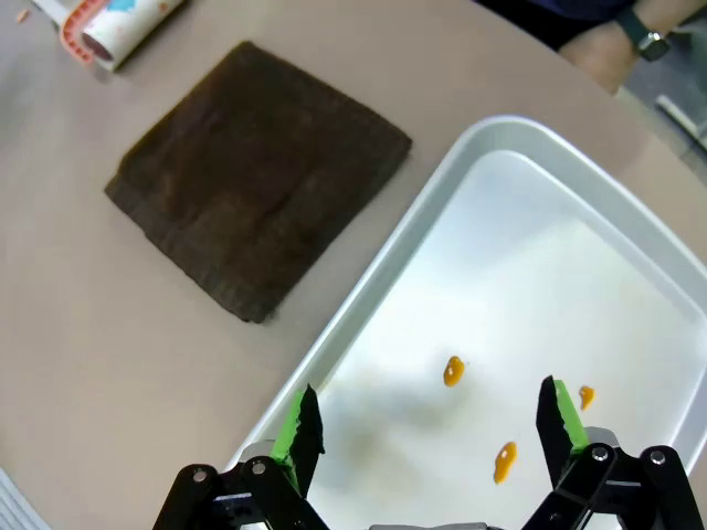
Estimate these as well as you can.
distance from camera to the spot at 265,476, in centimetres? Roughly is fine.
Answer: 8
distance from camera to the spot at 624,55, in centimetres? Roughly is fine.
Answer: 29
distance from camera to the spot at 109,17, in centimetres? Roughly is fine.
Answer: 24
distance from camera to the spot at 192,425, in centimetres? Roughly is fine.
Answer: 24
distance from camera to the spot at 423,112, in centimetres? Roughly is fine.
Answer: 27
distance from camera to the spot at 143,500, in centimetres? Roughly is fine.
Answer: 23
